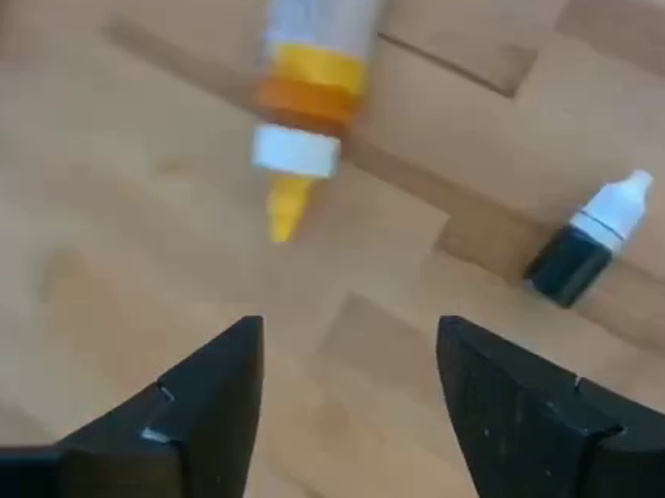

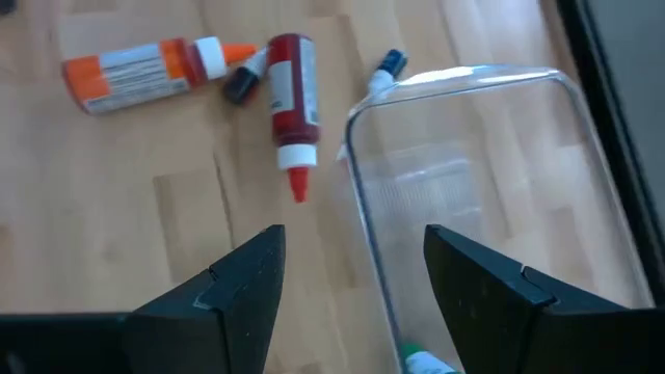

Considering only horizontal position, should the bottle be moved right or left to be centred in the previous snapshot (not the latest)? Left.
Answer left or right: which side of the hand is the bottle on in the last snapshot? Left.
